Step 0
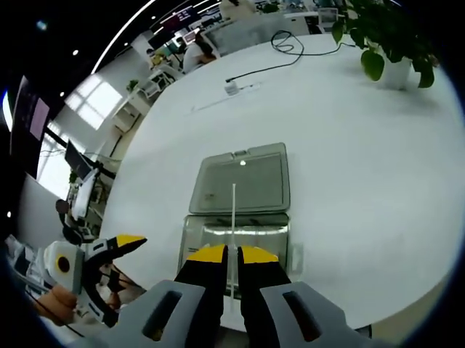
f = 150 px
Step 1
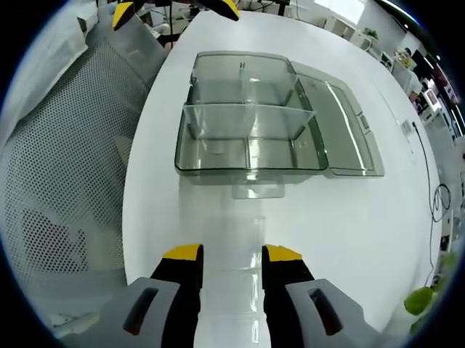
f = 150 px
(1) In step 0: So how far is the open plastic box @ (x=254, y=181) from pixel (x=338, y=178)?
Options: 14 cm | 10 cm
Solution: 14 cm
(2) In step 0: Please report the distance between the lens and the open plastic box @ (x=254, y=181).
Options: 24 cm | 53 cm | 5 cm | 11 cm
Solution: 24 cm
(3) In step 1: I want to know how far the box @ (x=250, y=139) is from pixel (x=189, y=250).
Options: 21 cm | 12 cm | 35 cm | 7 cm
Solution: 12 cm
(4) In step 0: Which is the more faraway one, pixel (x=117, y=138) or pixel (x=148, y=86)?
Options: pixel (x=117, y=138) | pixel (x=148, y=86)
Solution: pixel (x=117, y=138)
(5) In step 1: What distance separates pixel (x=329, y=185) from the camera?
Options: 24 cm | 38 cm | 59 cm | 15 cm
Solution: 15 cm
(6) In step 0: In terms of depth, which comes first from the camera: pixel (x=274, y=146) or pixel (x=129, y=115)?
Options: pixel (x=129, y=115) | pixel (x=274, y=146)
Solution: pixel (x=274, y=146)
